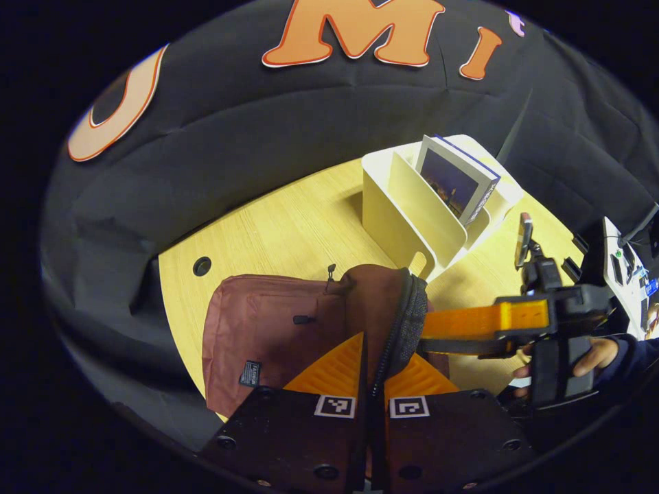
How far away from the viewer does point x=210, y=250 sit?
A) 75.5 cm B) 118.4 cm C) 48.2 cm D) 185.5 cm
C
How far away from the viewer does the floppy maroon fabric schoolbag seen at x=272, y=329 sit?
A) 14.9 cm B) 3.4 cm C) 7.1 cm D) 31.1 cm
D
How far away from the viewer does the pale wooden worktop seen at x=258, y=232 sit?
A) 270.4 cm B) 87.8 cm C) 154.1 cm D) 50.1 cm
D
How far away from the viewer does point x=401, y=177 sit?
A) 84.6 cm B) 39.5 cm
B
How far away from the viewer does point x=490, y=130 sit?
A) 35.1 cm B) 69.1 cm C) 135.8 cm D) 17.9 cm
B
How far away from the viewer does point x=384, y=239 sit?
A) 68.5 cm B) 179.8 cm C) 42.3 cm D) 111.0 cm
C
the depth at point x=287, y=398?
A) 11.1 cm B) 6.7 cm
B
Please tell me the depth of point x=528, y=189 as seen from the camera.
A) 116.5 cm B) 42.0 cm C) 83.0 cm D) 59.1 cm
C
